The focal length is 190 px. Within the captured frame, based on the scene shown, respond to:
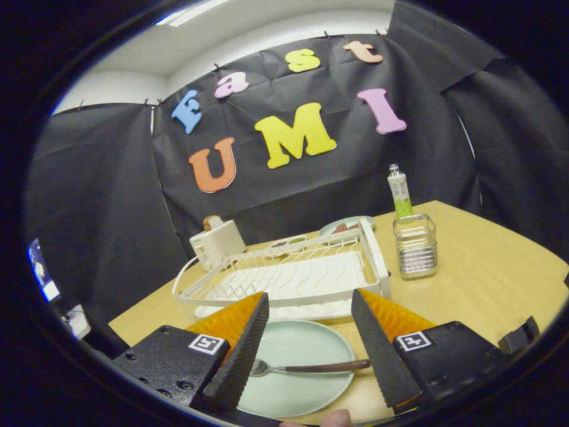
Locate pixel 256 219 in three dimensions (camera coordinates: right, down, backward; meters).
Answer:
(-0.147, 0.033, -0.986)

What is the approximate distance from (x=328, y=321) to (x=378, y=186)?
73.1 centimetres

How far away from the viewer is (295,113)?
0.83 m

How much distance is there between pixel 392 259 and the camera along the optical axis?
336mm

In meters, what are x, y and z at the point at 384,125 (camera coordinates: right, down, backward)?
(0.448, -0.478, -0.704)

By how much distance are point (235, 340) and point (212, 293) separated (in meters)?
0.39

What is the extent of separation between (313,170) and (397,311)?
82.6 centimetres

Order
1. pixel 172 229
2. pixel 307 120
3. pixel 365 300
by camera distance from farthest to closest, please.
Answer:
pixel 172 229 → pixel 307 120 → pixel 365 300

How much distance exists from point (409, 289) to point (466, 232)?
0.865 feet

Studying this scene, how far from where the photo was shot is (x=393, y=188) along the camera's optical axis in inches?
19.67

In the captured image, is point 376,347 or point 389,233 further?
point 389,233

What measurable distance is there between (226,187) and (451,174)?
1.17m

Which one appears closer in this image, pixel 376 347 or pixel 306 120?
pixel 376 347

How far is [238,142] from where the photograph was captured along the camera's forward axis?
944 millimetres

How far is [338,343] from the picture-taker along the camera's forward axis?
160mm

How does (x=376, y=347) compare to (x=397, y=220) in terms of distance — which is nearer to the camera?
(x=376, y=347)

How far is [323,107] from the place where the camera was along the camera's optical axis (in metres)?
0.79

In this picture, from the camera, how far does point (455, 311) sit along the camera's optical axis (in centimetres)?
12.0

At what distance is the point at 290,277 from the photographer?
0.41 metres

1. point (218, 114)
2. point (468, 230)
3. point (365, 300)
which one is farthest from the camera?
point (218, 114)

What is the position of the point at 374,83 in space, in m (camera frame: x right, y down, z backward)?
(0.422, -0.773, -0.666)

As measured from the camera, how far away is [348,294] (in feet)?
0.65

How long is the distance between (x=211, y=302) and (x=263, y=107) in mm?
1006
